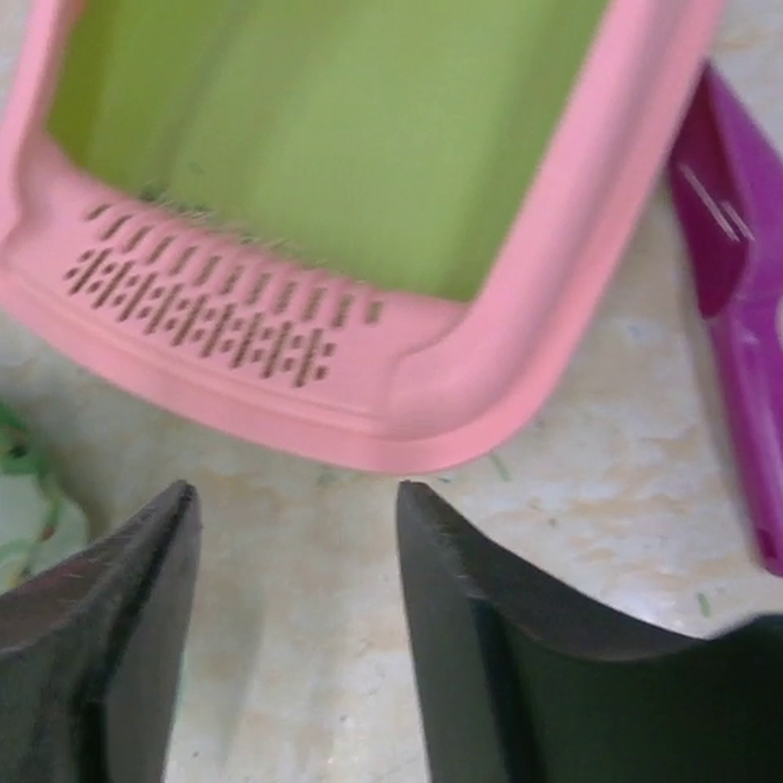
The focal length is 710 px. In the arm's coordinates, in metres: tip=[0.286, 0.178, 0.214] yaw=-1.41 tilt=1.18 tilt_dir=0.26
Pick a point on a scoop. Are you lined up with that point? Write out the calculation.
Scoop: at (744, 207)
Going straight down, the gripper lands at: (402, 562)
Error right in the picture ≈ 0.154 m
Error up in the picture ≈ 0.140 m
Picture right, in the arm's axes = (cos(yaw), sin(yaw)) = (cos(-1.41), sin(-1.41)) = (0.160, -0.987)
Picture up, in the arm's axes = (-sin(yaw), cos(yaw)) = (0.987, 0.160)
Move = error right × picture right + error up × picture up = 0.154 × (0.160, -0.987) + 0.140 × (0.987, 0.160) = (0.163, -0.130) m
Goal = tip + move = (0.286, 0.178) + (0.163, -0.130) = (0.449, 0.048) m
Length of the move = √(0.163² + (-0.130)²) = 0.208 m
Lined up (within 0.02 m)? 0.208 ≥ 0.02, so no
